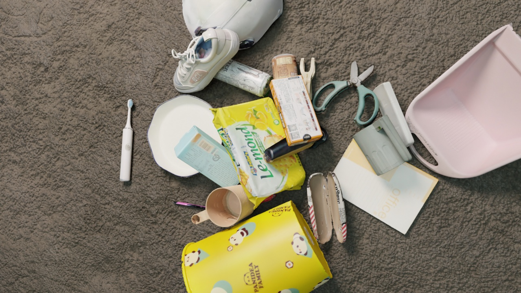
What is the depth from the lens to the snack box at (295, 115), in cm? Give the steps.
Edges: (285, 77), (306, 142)
True span parallel to the image plane ≈ 15.0 cm
Span in pixels = sqrt((306 - 285)^2 + (142 - 77)^2) = 68 px
Focal length ≈ 370 px
Depth = focal length * true span / span in pixels = 370 * 15.0 / 68 = 81.6 cm
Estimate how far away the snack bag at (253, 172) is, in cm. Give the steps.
Edges: (239, 103), (279, 192)
True span parallel to the image plane ≈ 22.4 cm
Span in pixels = sqrt((279 - 239)^2 + (192 - 103)^2) = 98 px
Depth = focal length * true span / span in pixels = 370 * 22.4 / 98 = 84.6 cm
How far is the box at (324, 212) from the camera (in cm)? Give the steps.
Edges: (317, 172), (326, 242)
True span parallel to the image plane ≈ 15.9 cm
Span in pixels = sqrt((326 - 317)^2 + (242 - 172)^2) = 71 px
Depth = focal length * true span / span in pixels = 370 * 15.9 / 71 = 82.9 cm
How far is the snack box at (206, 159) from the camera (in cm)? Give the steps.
Edges: (180, 139), (239, 182)
True span parallel to the image plane ≈ 17.2 cm
Span in pixels = sqrt((239 - 180)^2 + (182 - 139)^2) = 73 px
Depth = focal length * true span / span in pixels = 370 * 17.2 / 73 = 87.2 cm
